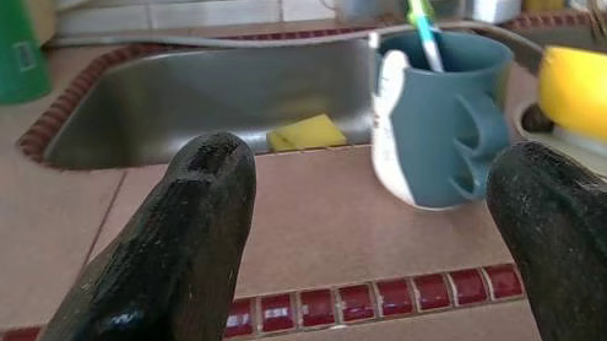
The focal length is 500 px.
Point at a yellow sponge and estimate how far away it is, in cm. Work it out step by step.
Location: (304, 133)
Endpoints: (267, 136), (340, 129)
Span in pixels = sqrt((340 - 267)**2 + (136 - 129)**2) = 73 px
Real span ~ 10.2 cm
Depth = focal length * real span / span in pixels = 500 * 10.2 / 73 = 69.9 cm
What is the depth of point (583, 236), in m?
0.070
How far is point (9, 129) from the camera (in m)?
0.427
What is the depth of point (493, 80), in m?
0.262
